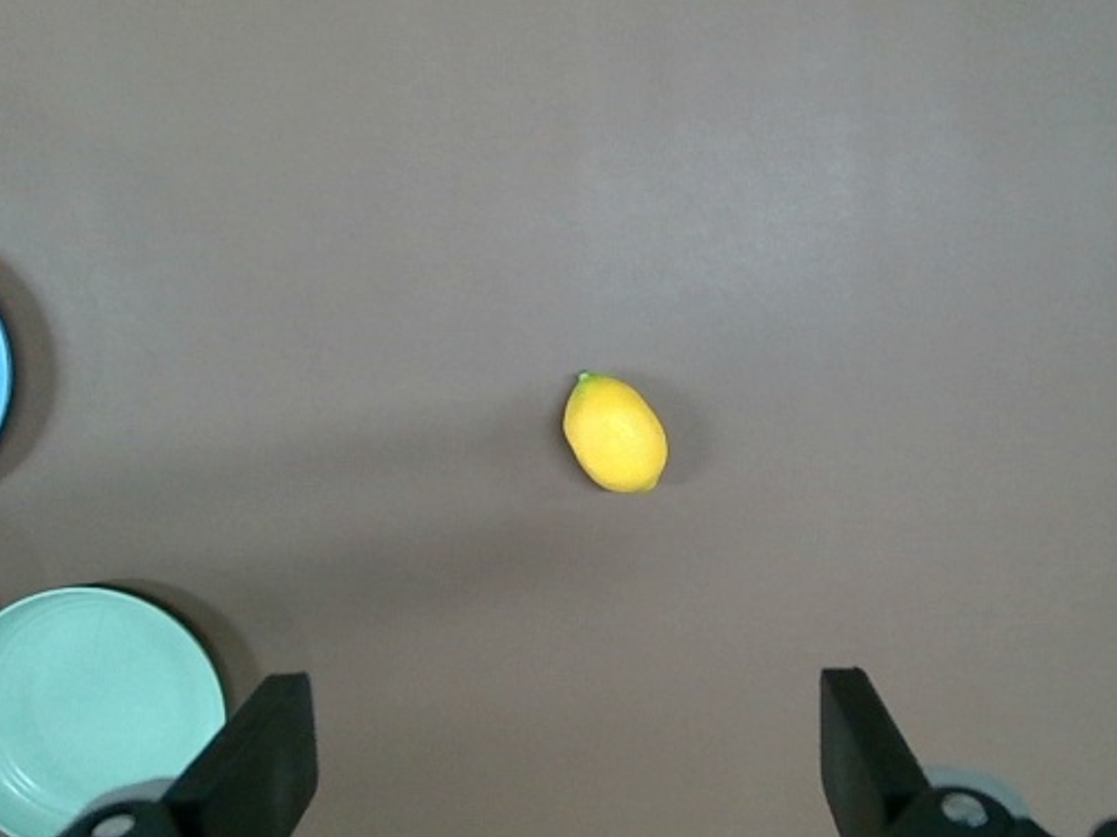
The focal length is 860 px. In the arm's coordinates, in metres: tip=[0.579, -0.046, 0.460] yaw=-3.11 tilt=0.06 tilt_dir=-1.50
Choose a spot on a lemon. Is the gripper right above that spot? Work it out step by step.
Lemon: pixel (615, 435)
Going straight down, the gripper lands at: (606, 421)
Gap right in the image: about 0.006 m
Gap up in the image: about -0.009 m
Image right, in the arm's axes = (cos(yaw), sin(yaw)) = (cos(-3.11), sin(-3.11)) = (-1.000, -0.032)
Image up, in the arm's axes = (-sin(yaw), cos(yaw)) = (0.032, -1.000)
Move = gap right * image right + gap up * image up = 0.006 * (-1.000, -0.032) + (-0.009) * (0.032, -1.000) = (-0.006, 0.009) m
Target = tip + move = (0.579, -0.046) + (-0.006, 0.009) = (0.573, -0.037) m
Distance to move = sqrt((-0.006)^2 + 0.009^2) = 0.011 m
Lined up (within 0.02 m)? 0.011 < 0.02, so yes
